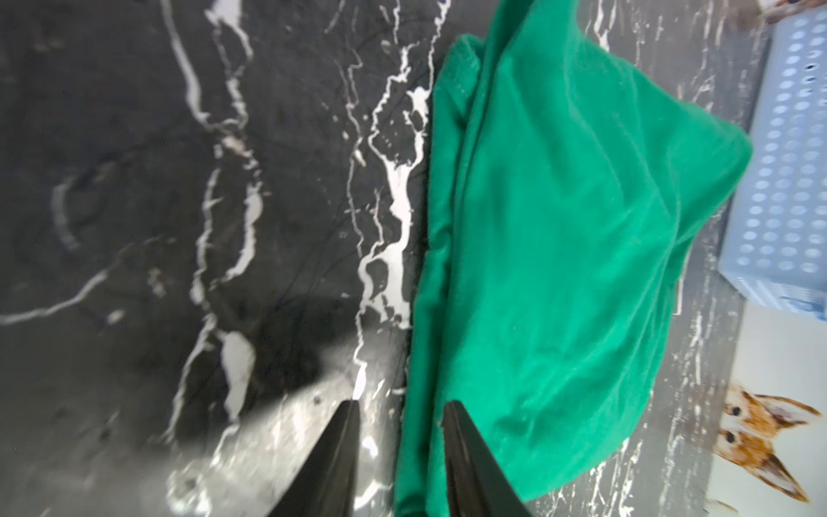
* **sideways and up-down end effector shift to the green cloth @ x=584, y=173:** Right by 8cm, up by 6cm
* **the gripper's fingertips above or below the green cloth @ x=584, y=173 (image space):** Below
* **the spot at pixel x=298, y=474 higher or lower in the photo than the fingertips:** Lower
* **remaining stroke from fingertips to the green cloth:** 6cm
